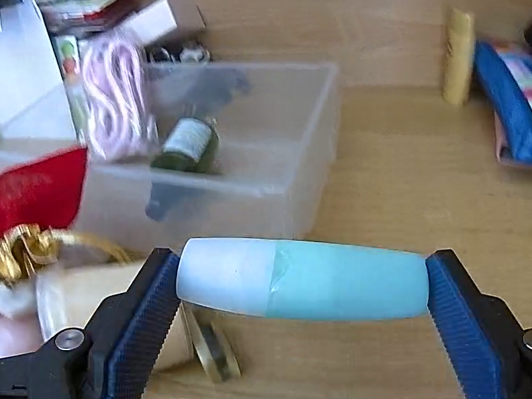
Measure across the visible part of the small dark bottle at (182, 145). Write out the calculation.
Real size ≈ 3.7 cm
Edges: (165, 139), (212, 156)
Apparent size = √((212 − 165)² + (156 − 139)²) = 50 px
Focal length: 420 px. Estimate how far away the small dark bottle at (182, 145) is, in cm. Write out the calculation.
Distance from the camera = focal length × real size / apparent size = 420 × 3.7 / 50 = 31.1 cm
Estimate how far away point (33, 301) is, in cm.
16.6
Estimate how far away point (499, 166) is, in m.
0.326
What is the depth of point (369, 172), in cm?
33.0
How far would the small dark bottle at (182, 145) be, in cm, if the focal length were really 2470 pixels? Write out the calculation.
Distance from the camera = focal length × real size / apparent size = 2470 × 3.7 / 50 = 182.8 cm
